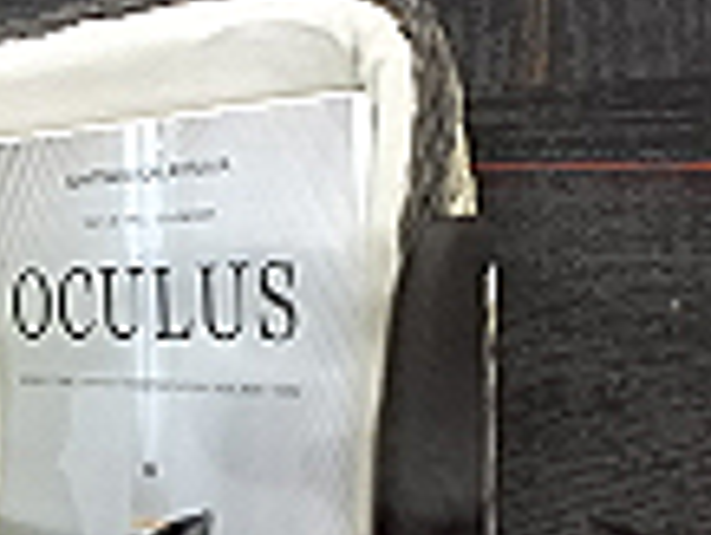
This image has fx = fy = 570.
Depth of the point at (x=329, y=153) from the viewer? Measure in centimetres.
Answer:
About 17.9 centimetres
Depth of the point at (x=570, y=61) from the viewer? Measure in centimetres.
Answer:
About 33.9 centimetres
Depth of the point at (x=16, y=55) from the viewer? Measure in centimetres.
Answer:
About 19.8 centimetres
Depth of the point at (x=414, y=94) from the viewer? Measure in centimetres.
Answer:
About 14.9 centimetres
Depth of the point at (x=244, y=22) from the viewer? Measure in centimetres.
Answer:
About 17.7 centimetres
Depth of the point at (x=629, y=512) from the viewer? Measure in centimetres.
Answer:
About 25.4 centimetres
